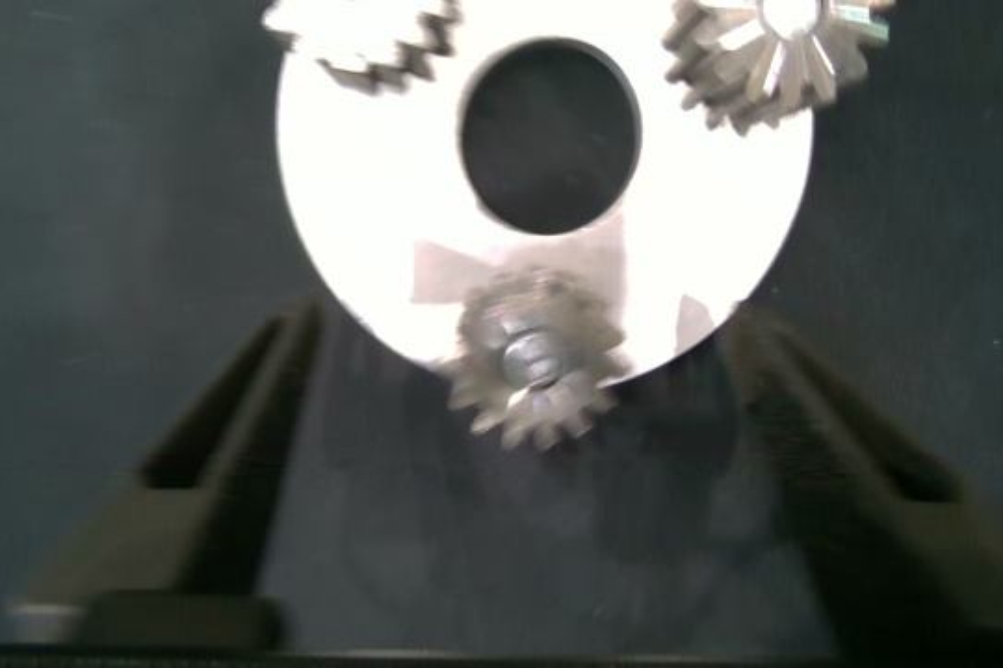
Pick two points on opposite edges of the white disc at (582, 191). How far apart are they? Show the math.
Actual span ≈ 13.4 cm
Endpoints: (286, 191), (801, 191)
Apparent span = 801 - 286 = 515 px
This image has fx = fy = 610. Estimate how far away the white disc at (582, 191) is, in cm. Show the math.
Depth = focal length * actual span / apparent span = 610 * 13.4 / 515 = 15.9 cm
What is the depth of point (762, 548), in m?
0.182
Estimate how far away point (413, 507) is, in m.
0.181
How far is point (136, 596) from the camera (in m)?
0.063
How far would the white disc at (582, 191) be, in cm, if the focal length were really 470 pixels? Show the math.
Depth = focal length * actual span / apparent span = 470 * 13.4 / 515 = 12.2 cm
